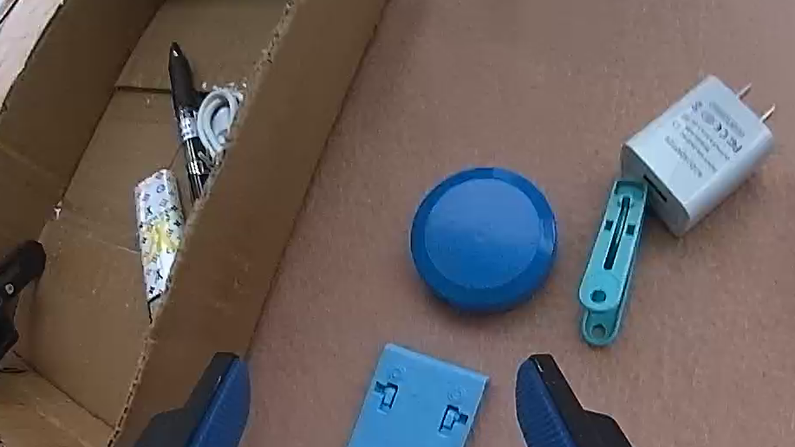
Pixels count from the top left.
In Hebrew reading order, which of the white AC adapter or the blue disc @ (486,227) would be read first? the white AC adapter
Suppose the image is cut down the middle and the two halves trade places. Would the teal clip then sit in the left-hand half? yes
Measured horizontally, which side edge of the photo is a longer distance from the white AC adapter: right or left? left
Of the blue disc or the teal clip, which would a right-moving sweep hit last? the teal clip
